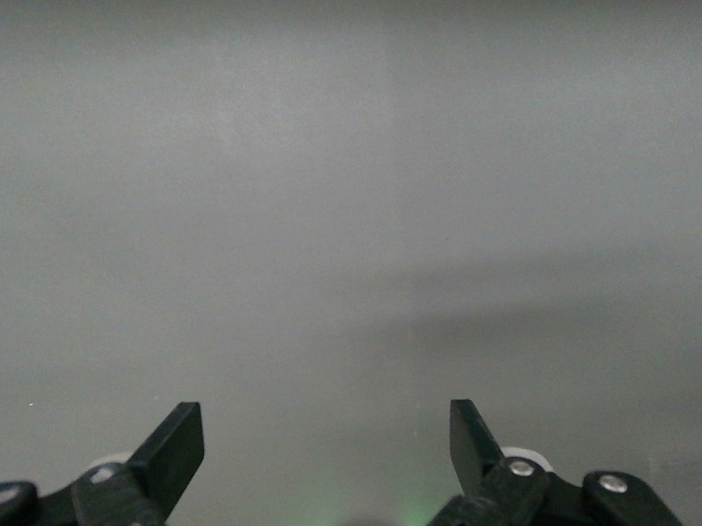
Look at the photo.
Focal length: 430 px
Q1. Camera-to-pixel (672, 209) range? (Unit: centimeters) Number only.
A1. 56.6

Q2. Camera-to-pixel (465, 247) range? (Unit: centimeters) Number only.
A2. 57.6

Q3. Camera-to-pixel (585, 65) range? (Unit: centimeters) Number only.
A3. 52.6

Q4. Camera-to-pixel (227, 48) range? (Unit: centimeters) Number only.
A4. 52.0

Q5. Camera-to-pixel (245, 276) range? (Unit: centimeters) Number only.
A5. 58.4

Q6. Camera-to-pixel (672, 30) range? (Unit: centimeters) Number only.
A6. 51.8

